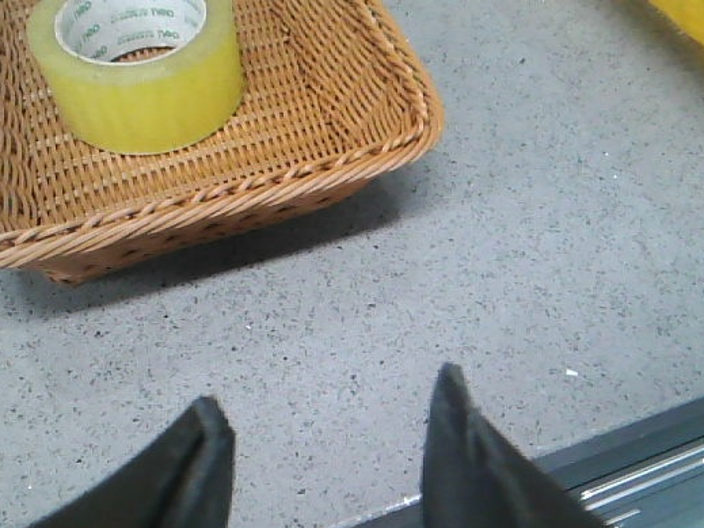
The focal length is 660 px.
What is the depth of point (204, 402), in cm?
10.8
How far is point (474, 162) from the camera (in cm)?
39.7
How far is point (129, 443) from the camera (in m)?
0.303
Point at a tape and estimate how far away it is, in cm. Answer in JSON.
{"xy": [156, 105], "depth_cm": 35.0}
